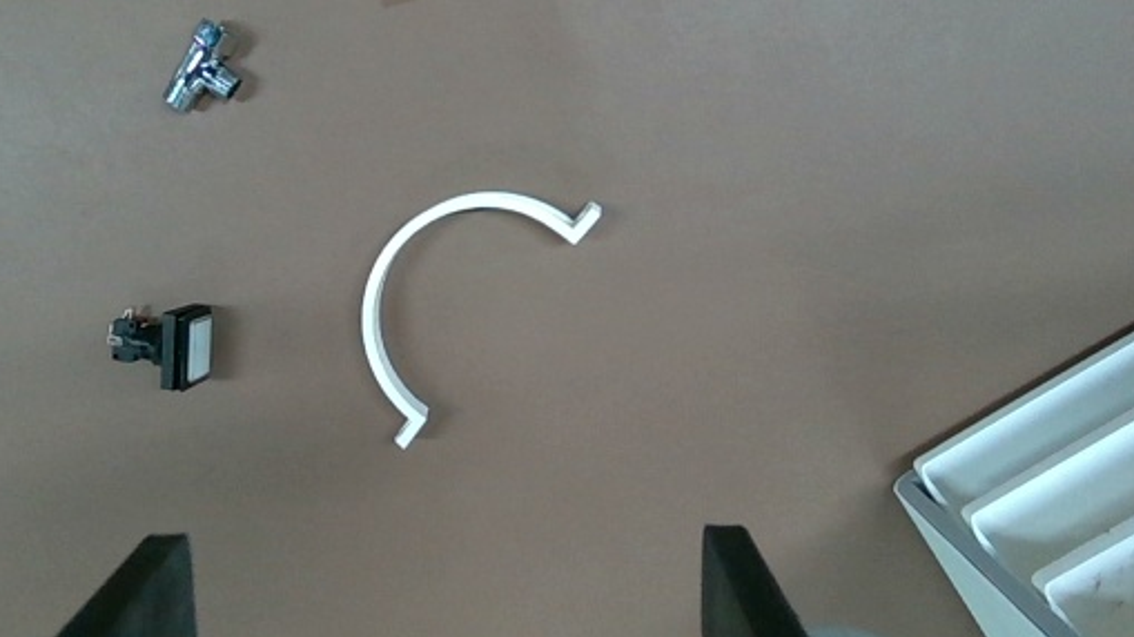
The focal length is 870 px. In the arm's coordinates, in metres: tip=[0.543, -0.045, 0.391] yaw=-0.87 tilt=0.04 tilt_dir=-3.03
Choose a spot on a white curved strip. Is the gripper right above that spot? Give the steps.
White curved strip: pixel (477, 201)
Spot straight below the gripper: (503, 244)
Error right in the image ≈ -0.016 m
Error up in the image ≈ 0.029 m
Image right, in the arm's axes = (cos(yaw), sin(yaw)) = (cos(-0.87), sin(-0.87)) = (0.645, -0.764)
Image up, in the arm's axes = (-sin(yaw), cos(yaw)) = (0.764, 0.645)
Move = error right * image right + error up * image up = -0.016 * (0.645, -0.764) + 0.029 * (0.764, 0.645) = (0.012, 0.031) m
Goal = tip + move = (0.543, -0.045) + (0.012, 0.031) = (0.555, -0.014) m
Distance to move = sqrt(0.012^2 + 0.031^2) = 0.033 m
Lined up (within 0.02 m)? 0.033 >= 0.02, so no
